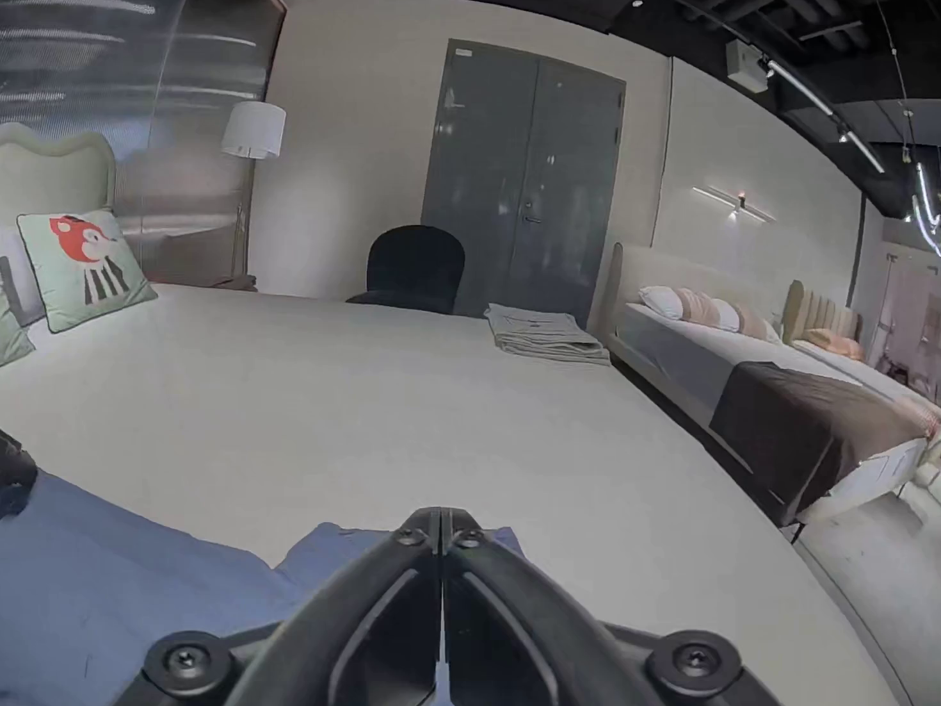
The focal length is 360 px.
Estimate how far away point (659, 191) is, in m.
2.476
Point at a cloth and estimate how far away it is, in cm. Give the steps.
Location: (529, 334)
Edges: (490, 327), (598, 341)
Apparent span = √((598 − 490)² + (341 − 327)²) = 109 px
Actual span ≈ 29.8 cm
Depth = focal length × actual span ÷ apparent span = 360 × 29.8 ÷ 109 = 98.4 cm
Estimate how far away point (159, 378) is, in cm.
48.6
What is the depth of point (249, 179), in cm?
227.3
